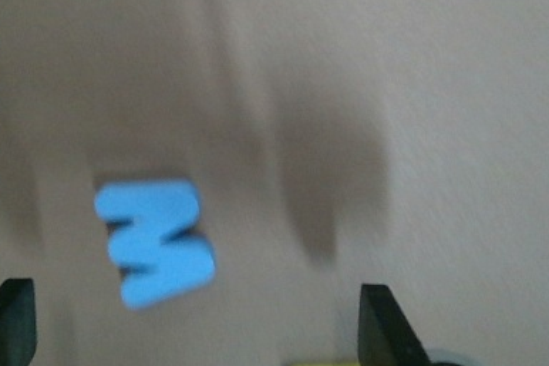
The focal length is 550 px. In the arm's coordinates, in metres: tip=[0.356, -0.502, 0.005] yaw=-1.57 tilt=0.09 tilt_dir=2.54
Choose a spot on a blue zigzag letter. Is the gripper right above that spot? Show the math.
Blue zigzag letter: pixel (167, 264)
Going straight down, the gripper lands at: (203, 290)
Error right in the picture ≈ -0.010 m
Error up in the picture ≈ 0.011 m
Picture right, in the arm's axes = (cos(yaw), sin(yaw)) = (cos(-1.57), sin(-1.57)) = (0.001, -1.000)
Picture up, in the arm's axes = (-sin(yaw), cos(yaw)) = (1.000, 0.001)
Move = error right * picture right + error up * picture up = -0.010 * (0.001, -1.000) + 0.011 * (1.000, 0.001) = (0.011, 0.010) m
Goal = tip + move = (0.356, -0.502) + (0.011, 0.010) = (0.367, -0.492) m
Length of the move = sqrt(0.011^2 + 0.010^2) = 0.015 m
Lined up (within 0.02 m)? 0.015 < 0.02, so yes
